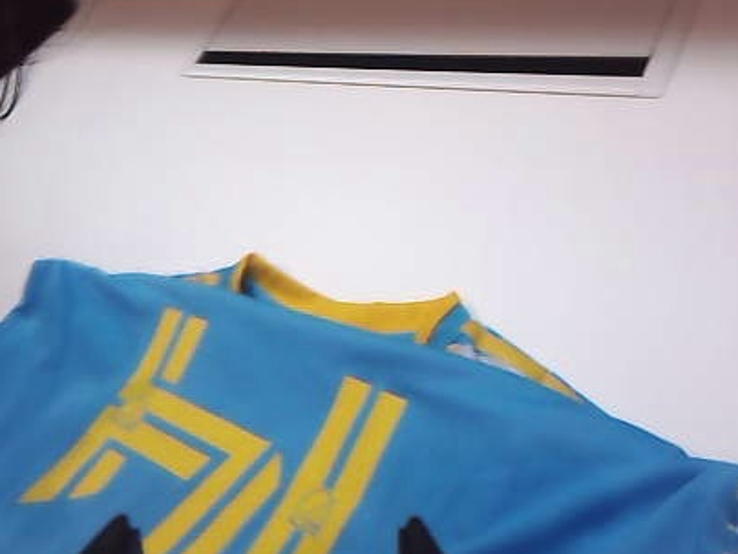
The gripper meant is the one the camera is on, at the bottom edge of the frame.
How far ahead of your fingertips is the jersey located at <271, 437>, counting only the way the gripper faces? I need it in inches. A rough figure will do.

9 inches

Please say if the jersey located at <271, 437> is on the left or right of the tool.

Left

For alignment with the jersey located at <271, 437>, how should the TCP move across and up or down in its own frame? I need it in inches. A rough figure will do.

Left by 1 inch; down by 9 inches

